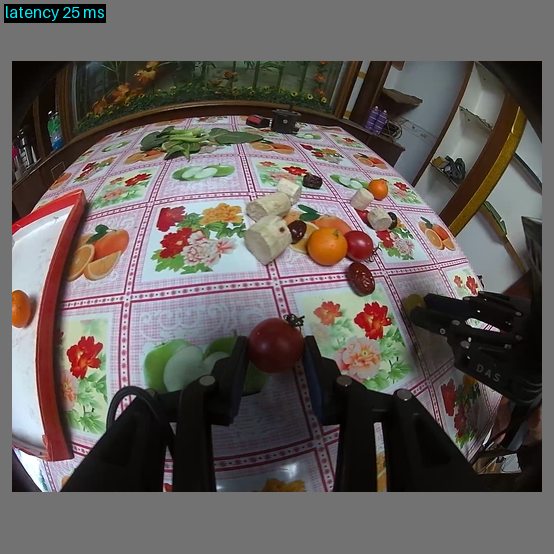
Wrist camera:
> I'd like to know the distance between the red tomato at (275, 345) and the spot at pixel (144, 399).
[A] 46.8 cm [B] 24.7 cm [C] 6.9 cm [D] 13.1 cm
C
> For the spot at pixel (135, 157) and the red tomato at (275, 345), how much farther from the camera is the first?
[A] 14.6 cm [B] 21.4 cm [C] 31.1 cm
A
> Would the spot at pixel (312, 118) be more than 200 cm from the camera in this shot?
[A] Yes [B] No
B
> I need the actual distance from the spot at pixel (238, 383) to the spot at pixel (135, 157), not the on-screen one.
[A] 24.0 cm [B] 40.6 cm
B
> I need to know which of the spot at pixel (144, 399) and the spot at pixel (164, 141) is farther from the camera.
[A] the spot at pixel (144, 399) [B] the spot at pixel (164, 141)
B
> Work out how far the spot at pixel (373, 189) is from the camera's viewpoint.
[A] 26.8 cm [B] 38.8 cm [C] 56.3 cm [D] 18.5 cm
A
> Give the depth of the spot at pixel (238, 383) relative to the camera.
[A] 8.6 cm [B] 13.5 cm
A
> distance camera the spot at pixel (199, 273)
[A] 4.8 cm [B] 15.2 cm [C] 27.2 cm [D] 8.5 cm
B
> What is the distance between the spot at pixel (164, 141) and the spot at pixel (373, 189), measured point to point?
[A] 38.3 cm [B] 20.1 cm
A
